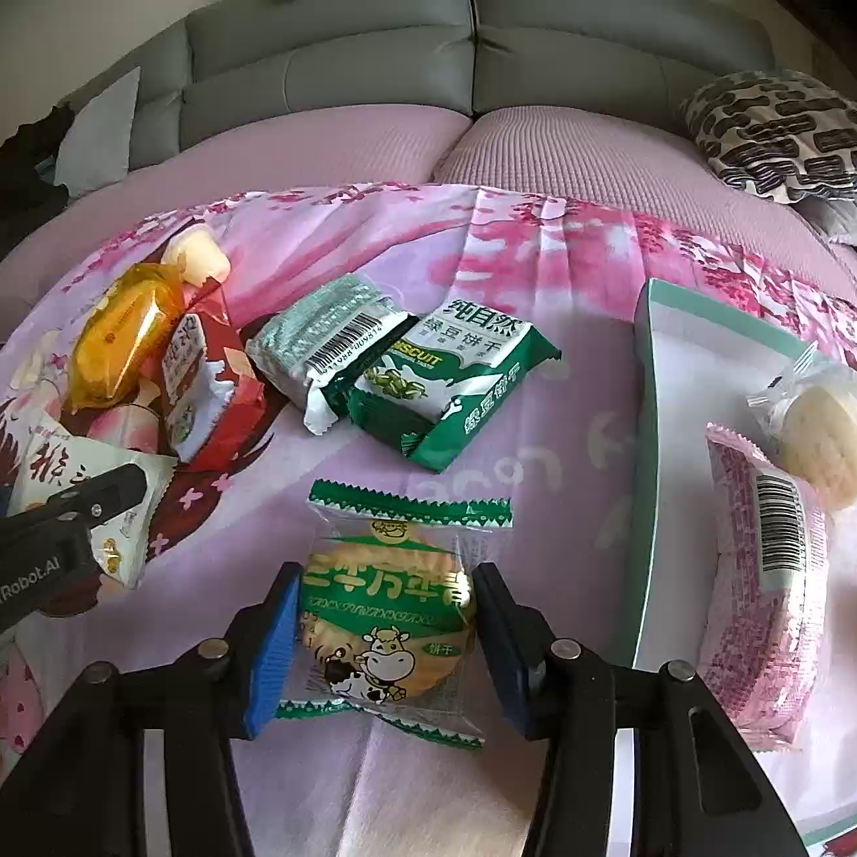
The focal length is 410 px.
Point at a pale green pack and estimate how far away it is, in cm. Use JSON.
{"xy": [331, 343], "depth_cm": 15.6}
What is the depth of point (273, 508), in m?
0.15
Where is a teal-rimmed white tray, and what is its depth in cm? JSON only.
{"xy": [648, 422], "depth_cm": 12.1}
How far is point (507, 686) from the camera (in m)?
0.08
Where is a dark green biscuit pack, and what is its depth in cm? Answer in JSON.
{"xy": [450, 389], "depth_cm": 13.3}
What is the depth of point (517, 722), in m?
0.07
